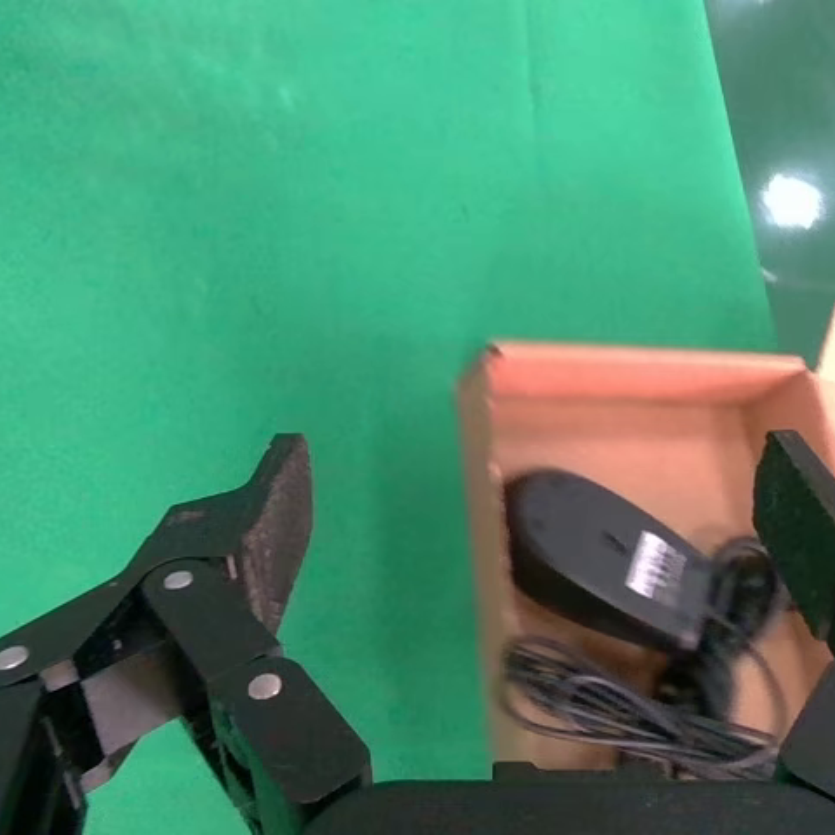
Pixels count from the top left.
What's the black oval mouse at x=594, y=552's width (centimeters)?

5.7 centimeters

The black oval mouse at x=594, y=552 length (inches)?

3.9 inches

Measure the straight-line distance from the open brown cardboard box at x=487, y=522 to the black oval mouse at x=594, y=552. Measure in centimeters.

4.7 centimeters

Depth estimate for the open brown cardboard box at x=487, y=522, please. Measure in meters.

0.323 meters

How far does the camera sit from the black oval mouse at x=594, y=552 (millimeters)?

323 millimeters

